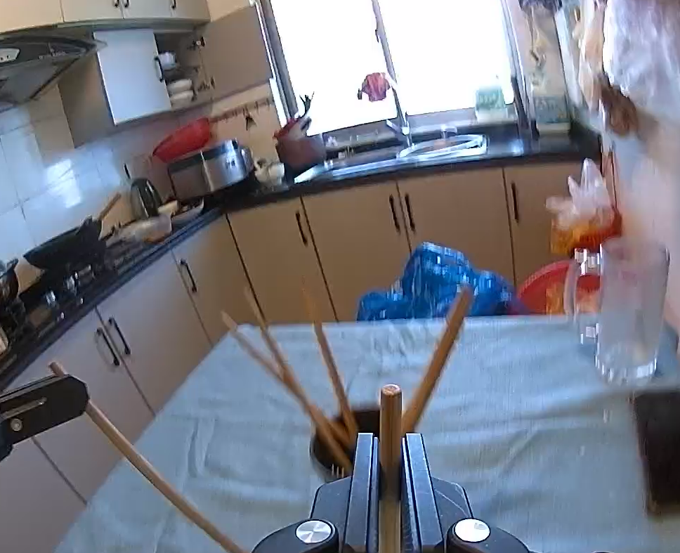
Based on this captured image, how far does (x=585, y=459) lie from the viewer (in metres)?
0.34

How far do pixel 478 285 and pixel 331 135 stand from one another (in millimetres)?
1509

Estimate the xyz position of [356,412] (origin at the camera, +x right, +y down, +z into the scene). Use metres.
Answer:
(0.013, 0.112, 0.345)

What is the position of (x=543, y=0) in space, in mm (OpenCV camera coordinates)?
(750, -1128, 1311)

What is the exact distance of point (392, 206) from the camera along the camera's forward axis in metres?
1.51

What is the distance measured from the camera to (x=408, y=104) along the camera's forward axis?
1922 mm

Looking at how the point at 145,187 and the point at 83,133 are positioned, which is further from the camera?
the point at 145,187

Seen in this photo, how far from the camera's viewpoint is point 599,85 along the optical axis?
77.9 cm

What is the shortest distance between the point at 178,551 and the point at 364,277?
54.21 inches

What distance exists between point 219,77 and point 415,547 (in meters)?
2.35

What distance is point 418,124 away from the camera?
191.6 cm

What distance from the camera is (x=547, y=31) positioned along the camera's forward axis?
4.495 feet

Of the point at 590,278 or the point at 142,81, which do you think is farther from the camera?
the point at 142,81

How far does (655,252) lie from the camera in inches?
14.91

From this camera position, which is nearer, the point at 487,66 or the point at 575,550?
the point at 575,550

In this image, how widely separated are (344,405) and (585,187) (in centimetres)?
102.0

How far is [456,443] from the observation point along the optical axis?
0.41 m

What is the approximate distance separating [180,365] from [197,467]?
1043 mm

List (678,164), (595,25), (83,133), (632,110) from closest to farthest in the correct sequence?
(678,164)
(595,25)
(632,110)
(83,133)

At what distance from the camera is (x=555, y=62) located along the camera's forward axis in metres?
1.42

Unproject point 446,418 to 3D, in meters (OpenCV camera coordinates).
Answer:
(0.116, 0.155, 0.445)

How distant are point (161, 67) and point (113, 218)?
72.2cm

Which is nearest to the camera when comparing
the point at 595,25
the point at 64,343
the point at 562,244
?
the point at 595,25
